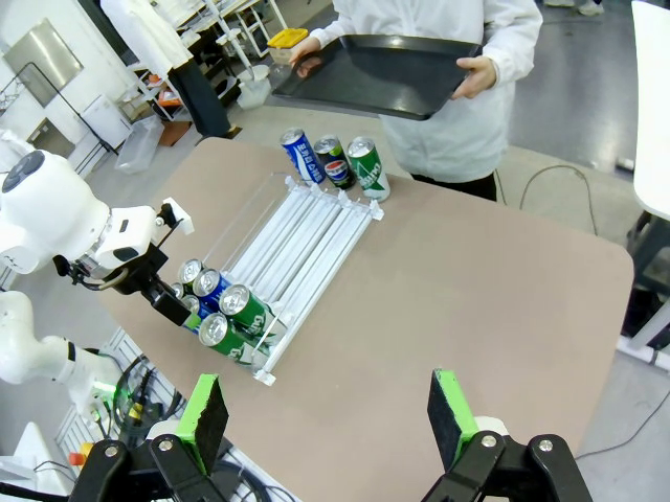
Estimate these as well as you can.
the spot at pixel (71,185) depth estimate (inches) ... 14.0
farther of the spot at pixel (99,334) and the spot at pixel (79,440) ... spot at pixel (99,334)
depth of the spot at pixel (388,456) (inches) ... 19.3
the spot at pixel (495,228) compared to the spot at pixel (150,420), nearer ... spot at pixel (495,228)
